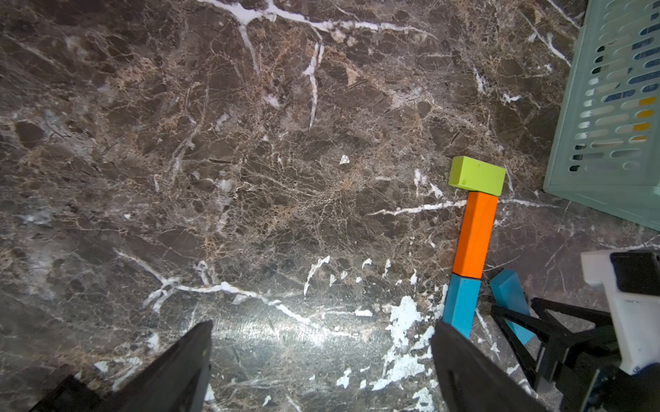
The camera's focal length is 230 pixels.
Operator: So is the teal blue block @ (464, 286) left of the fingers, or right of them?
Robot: right
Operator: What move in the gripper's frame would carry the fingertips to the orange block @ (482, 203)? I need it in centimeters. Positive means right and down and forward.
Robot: 17.7, 2.5, 16.7
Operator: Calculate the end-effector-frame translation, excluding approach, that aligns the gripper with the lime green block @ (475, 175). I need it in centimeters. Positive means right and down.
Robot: 16.6, -0.3
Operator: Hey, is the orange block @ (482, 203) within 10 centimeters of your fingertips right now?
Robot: nope
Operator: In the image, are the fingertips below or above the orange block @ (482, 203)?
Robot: below
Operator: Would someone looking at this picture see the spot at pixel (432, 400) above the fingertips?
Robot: nope
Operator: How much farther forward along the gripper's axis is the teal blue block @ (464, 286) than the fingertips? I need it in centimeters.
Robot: 13.0
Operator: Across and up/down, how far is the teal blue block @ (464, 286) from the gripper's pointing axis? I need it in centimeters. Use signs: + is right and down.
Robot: 15.8, 10.4
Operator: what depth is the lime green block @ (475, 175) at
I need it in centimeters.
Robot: 25.1
